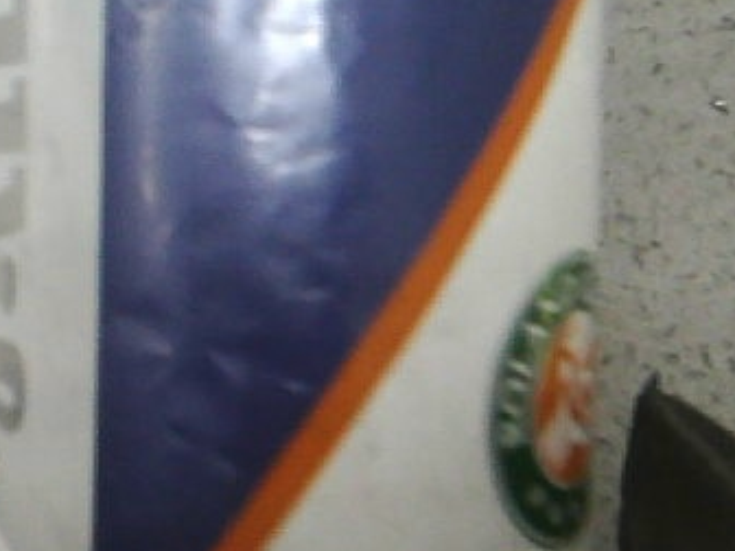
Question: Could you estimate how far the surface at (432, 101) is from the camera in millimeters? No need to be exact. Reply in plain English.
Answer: Depth: 85 millimeters.

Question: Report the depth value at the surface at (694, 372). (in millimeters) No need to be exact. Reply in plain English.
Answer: Approximately 194 millimeters.

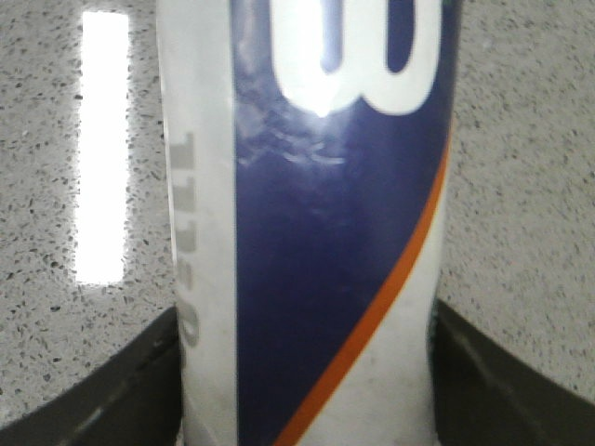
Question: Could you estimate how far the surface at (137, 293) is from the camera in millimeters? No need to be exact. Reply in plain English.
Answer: Depth: 191 millimeters.

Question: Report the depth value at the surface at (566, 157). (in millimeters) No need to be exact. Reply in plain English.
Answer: Approximately 239 millimeters.

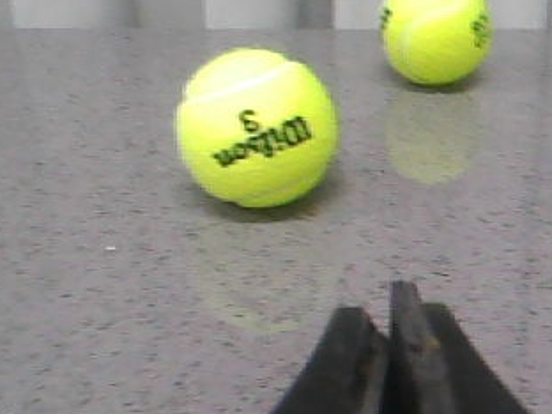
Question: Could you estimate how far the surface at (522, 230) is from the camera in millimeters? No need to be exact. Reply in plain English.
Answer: Depth: 373 millimeters.

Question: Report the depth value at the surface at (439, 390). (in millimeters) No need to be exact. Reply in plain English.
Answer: Approximately 93 millimeters.

